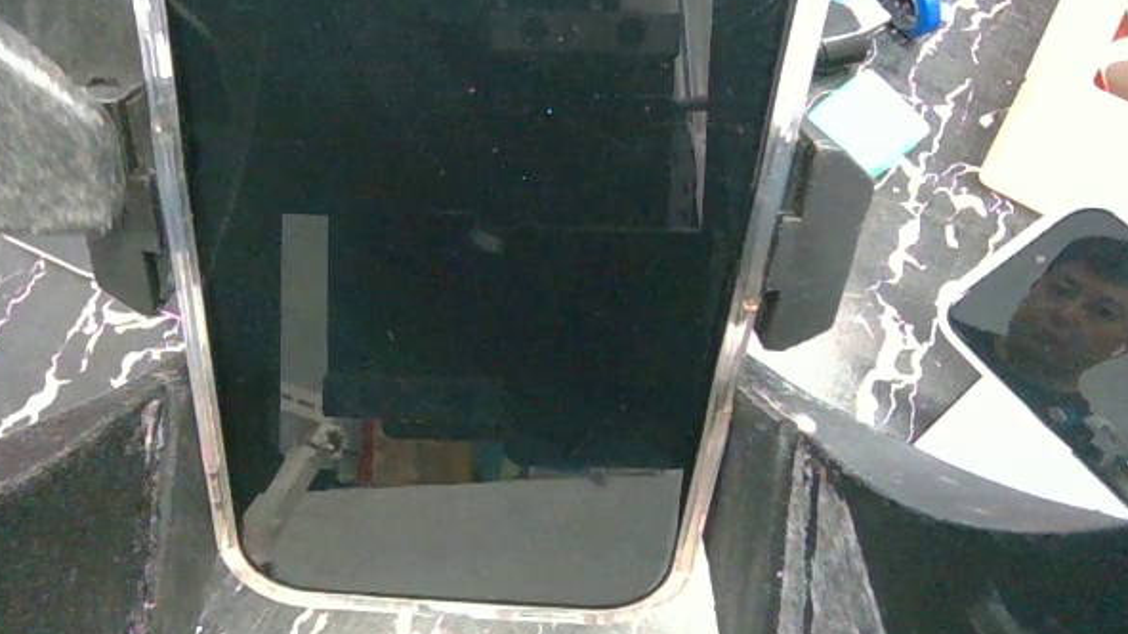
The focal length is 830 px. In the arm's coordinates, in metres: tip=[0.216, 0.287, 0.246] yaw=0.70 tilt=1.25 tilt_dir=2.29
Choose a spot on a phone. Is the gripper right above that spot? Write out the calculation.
Phone: pixel (460, 128)
Spot straight below the gripper: (465, 351)
Offset right in the picture ≈ 0.007 m
Offset up in the picture ≈ 0.011 m
Picture right, in the arm's axes = (cos(yaw), sin(yaw)) = (cos(0.70), sin(0.70)) = (0.765, 0.644)
Picture up, in the arm's axes = (-sin(yaw), cos(yaw)) = (-0.644, 0.765)
Move = offset right × picture right + offset up × picture up = 0.007 × (0.765, 0.644) + 0.011 × (-0.644, 0.765) = (-0.002, 0.013) m
Goal = tip + move = (0.216, 0.287) + (-0.002, 0.013) = (0.214, 0.300) m
Distance to move = √((-0.002)² + 0.013²) = 0.013 m
Lined up (within 0.02 m)? 0.013 < 0.02, so yes
